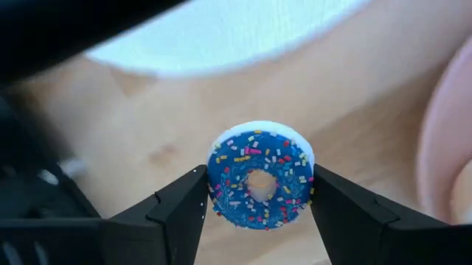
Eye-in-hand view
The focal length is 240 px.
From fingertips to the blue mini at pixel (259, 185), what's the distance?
Around 1.3 centimetres to the blue mini at pixel (259, 185).
